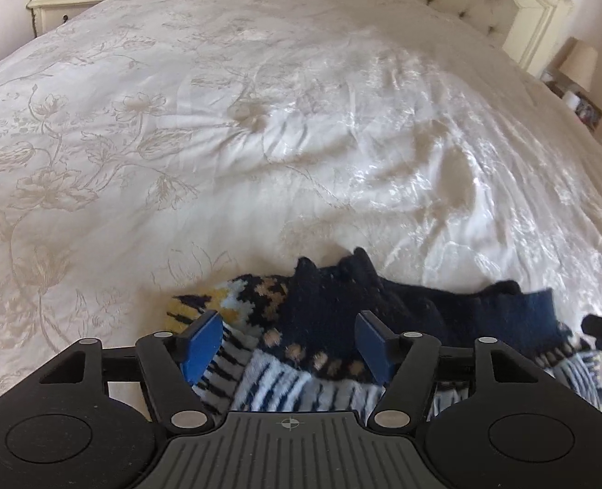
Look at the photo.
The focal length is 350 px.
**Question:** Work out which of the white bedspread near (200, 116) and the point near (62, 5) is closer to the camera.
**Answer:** the white bedspread

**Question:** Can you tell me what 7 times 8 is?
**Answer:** It's 56

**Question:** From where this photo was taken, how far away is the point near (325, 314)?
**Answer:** 8.7 inches

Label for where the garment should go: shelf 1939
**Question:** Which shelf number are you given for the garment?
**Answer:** The garment should go to shelf 1939.

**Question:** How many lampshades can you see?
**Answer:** I can see one lampshade.

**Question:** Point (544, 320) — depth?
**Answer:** 10.6 inches

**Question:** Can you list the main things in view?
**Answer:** Bed, pale floral bedspread, patterned knitwear, lamp, gripper

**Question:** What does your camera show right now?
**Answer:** My gripper is over a bed with a shiny, pale floral cover, and a dark patterned knitted garment lies on it.

